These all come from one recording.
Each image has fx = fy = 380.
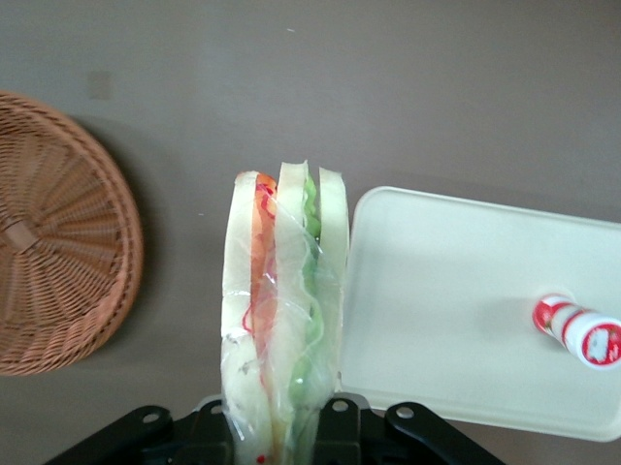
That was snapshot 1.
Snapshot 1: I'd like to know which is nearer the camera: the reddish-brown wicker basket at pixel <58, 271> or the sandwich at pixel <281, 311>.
the sandwich
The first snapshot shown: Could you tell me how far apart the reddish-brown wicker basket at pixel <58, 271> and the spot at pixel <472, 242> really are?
46.9 cm
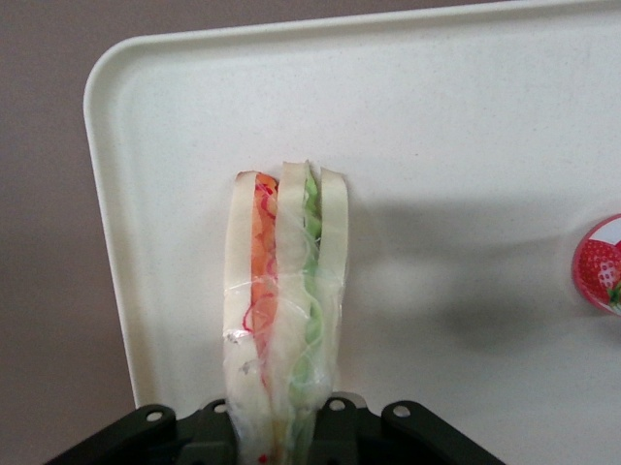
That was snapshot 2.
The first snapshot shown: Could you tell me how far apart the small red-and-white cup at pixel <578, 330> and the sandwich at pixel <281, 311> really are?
36.7 cm
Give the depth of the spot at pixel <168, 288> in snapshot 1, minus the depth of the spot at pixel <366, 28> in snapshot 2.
27.3 cm
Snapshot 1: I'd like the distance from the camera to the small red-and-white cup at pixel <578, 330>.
36.5 cm
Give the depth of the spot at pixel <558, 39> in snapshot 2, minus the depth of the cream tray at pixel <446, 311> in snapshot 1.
-27.9 cm
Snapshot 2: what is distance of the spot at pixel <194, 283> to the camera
20.1 cm
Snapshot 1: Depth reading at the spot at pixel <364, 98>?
40.6 cm
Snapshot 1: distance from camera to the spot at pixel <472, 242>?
42.7 cm
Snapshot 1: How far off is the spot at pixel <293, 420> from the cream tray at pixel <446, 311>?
37.1 cm
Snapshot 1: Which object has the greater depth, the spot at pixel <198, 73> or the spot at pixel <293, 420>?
the spot at pixel <198, 73>
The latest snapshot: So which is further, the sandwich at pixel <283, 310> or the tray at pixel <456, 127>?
the tray
